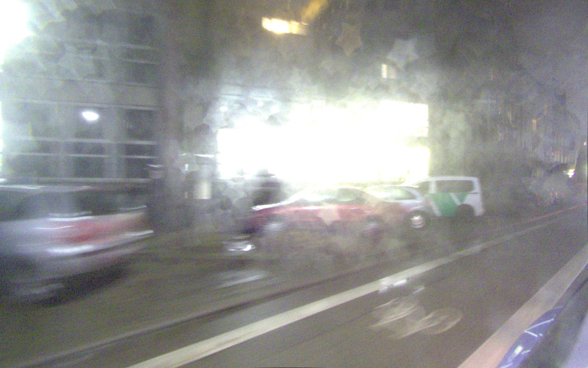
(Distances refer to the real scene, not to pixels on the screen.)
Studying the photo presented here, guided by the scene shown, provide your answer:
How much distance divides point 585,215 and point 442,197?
8.05 m

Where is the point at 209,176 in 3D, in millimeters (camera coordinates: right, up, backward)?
(-4624, 230, -17318)

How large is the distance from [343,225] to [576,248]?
5.32 metres

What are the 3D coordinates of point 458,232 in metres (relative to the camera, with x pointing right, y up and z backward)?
(4.96, -1.47, -8.96)

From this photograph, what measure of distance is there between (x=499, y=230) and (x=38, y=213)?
38.3ft

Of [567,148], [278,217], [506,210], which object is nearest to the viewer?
[278,217]

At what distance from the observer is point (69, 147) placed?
11.6 meters

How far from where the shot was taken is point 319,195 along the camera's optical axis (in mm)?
8160

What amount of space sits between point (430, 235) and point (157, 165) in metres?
9.08

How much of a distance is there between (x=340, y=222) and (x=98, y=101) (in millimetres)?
10313

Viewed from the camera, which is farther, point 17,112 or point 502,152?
point 502,152

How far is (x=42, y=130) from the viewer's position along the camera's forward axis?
1327cm

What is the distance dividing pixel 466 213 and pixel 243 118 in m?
11.6

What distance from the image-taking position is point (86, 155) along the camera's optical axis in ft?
38.6

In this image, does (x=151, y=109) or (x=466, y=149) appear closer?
(x=151, y=109)

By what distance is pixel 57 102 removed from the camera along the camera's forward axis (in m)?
11.5

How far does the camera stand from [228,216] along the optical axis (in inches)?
469

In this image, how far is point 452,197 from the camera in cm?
1184

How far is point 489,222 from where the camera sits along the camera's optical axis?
37.0 ft

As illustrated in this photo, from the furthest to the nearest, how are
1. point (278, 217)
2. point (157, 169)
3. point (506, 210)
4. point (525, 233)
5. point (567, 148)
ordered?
point (567, 148), point (506, 210), point (157, 169), point (525, 233), point (278, 217)

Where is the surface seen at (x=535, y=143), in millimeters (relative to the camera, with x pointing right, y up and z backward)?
(36665, 5305, -45482)

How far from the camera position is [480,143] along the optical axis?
32520 mm

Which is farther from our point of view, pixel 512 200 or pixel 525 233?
pixel 512 200
